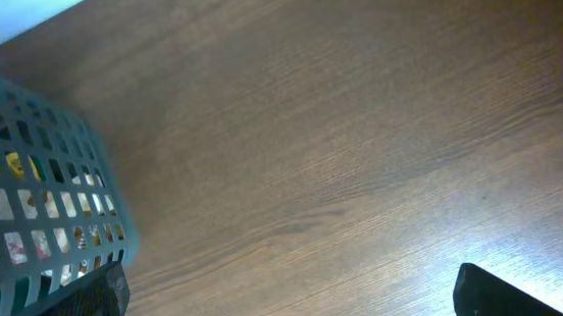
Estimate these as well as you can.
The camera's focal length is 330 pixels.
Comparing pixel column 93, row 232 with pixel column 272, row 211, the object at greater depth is pixel column 272, row 211.
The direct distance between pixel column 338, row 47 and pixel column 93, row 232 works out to 13.7 inches.
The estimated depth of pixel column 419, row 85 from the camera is 15.7 inches.
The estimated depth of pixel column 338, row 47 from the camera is 16.5 inches.
